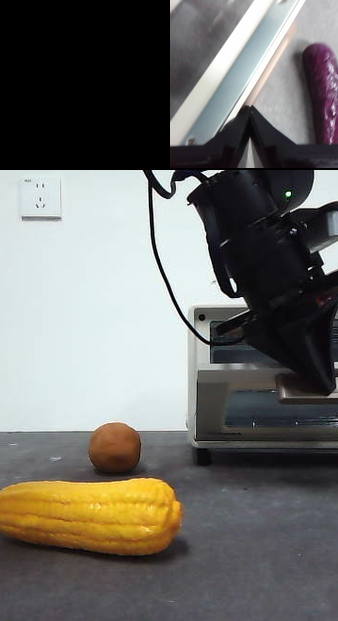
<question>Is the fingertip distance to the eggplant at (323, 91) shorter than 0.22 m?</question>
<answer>yes</answer>
